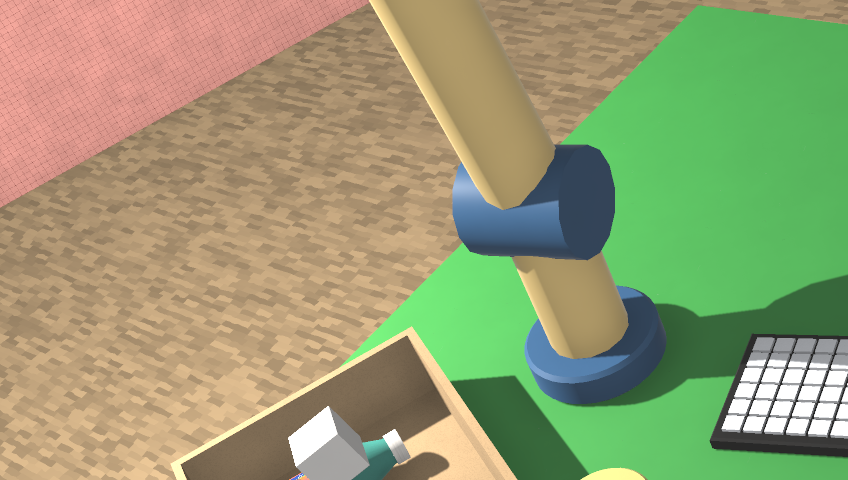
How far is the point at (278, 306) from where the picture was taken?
From the lens, the point at (278, 306) is about 356 centimeters away.
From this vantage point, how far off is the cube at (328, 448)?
The camera's distance to the cube at (328, 448) comes out to 150 centimeters.
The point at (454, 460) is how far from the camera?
In this image, the depth of the point at (454, 460) is roughly 157 centimeters.
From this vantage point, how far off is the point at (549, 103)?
The point at (549, 103) appears at a camera distance of 377 centimeters.
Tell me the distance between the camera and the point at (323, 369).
The camera depth at the point at (323, 369) is 334 centimeters.
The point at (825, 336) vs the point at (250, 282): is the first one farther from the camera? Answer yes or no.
No
